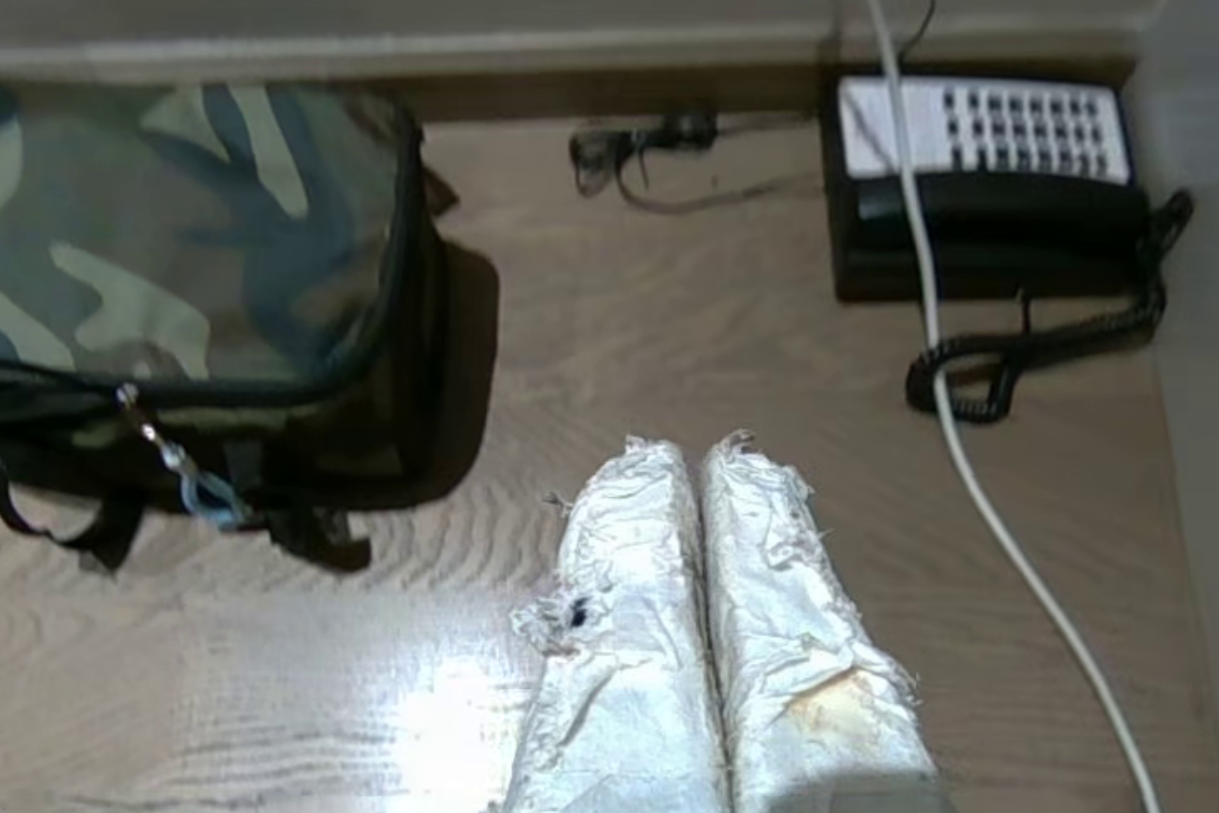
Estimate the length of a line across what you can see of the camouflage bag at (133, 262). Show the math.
Real size ~ 29.9 cm
Edge pixels: (122, 556), (140, 87)
Apparent size = sqrt((140 - 122)**2 + (556 - 87)**2) = 469 px
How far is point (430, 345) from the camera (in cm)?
70.6
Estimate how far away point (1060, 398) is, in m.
0.737
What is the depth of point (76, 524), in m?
0.733
